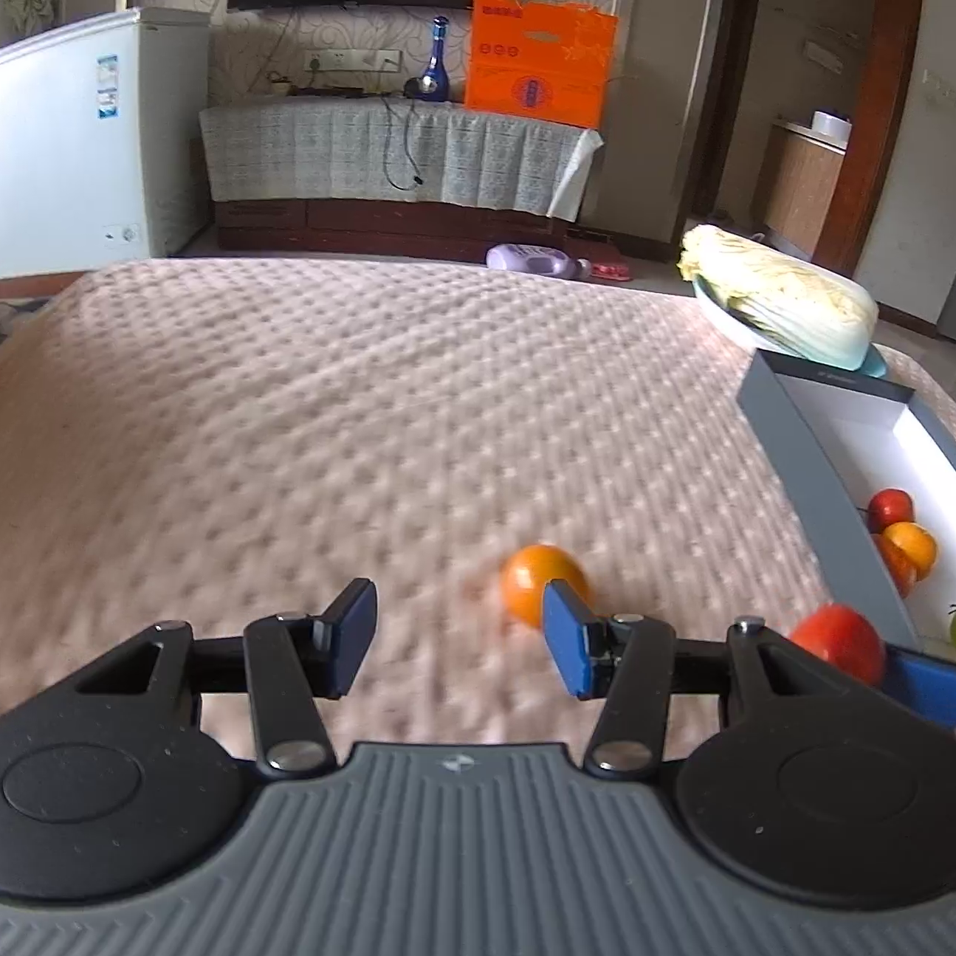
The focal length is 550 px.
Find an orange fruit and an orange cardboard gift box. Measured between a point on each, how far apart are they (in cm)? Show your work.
Orange fruit: pixel (537, 565), depth ~ 19.8 cm
Orange cardboard gift box: pixel (537, 57), depth ~ 126.2 cm
Gap in the image plane ~ 121.3 cm
Depth gap = 126.2 - 19.8 = 106.4 cm
Distance = sqrt(gap in the image plane**2 + depth gap**2) = sqrt(121.3**2 + 106.4**2) = 161.4 cm
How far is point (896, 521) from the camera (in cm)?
23.9
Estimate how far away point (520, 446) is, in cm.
29.0
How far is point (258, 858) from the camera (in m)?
0.042
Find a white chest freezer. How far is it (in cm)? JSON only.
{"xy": [74, 128], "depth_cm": 109.7}
